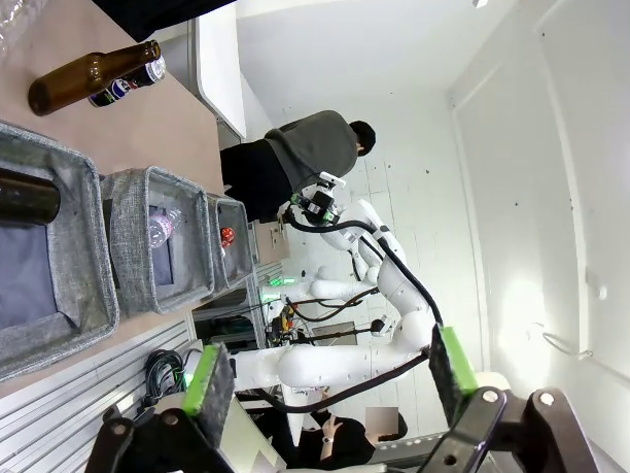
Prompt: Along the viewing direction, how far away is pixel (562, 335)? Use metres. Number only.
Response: 2.31

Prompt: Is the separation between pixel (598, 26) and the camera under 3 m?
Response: Yep.

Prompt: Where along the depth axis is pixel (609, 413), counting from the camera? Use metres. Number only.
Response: 1.69

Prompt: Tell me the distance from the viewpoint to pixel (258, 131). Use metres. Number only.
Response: 2.53

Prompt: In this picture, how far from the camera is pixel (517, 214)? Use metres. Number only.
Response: 2.87

